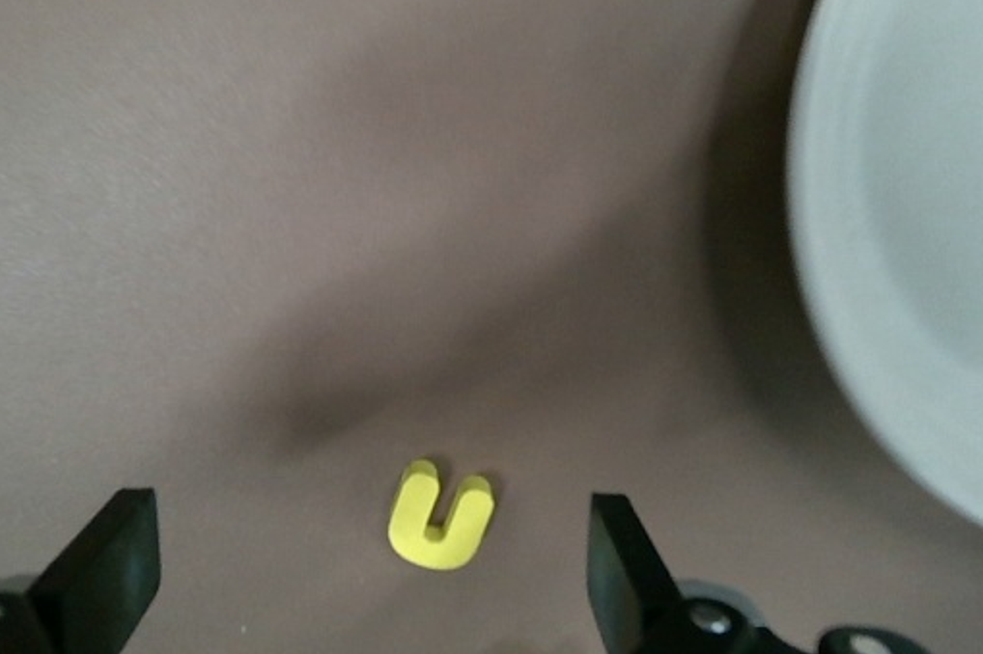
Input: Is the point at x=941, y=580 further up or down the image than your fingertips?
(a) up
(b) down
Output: b
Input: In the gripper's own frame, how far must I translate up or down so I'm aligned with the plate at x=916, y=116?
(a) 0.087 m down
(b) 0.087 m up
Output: b
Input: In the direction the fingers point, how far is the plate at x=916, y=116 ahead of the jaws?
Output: 0.016 m.
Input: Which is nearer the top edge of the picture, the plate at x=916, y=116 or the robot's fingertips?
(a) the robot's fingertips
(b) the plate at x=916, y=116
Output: b
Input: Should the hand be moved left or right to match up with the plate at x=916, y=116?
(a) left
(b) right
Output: b
